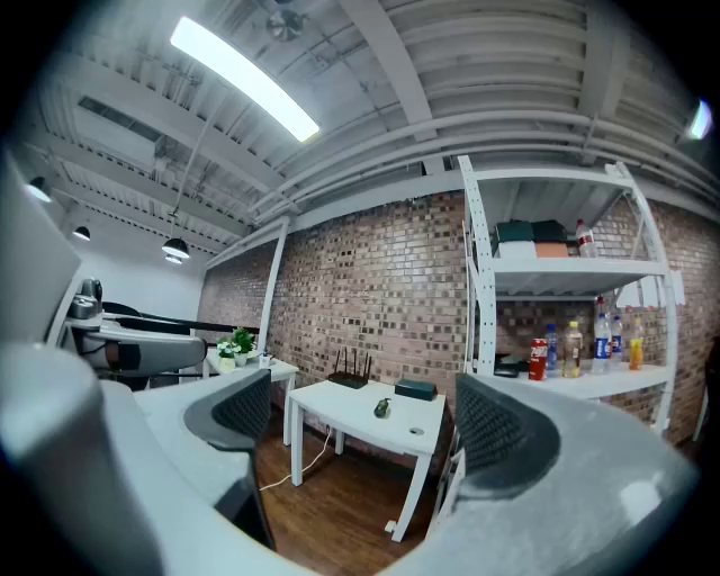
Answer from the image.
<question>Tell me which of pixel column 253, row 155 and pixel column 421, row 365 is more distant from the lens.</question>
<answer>Pixel column 253, row 155</answer>
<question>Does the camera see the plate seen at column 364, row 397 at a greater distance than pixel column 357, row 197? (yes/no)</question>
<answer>Not in this picture</answer>
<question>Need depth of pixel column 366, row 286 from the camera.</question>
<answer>1.45 metres</answer>
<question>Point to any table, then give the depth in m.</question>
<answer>column 343, row 402, 0.82 metres</answer>
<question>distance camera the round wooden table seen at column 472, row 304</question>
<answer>Round wooden table not found</answer>
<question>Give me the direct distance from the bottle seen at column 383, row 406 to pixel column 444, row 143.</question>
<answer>1.78 metres</answer>
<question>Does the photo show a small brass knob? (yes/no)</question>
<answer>No</answer>
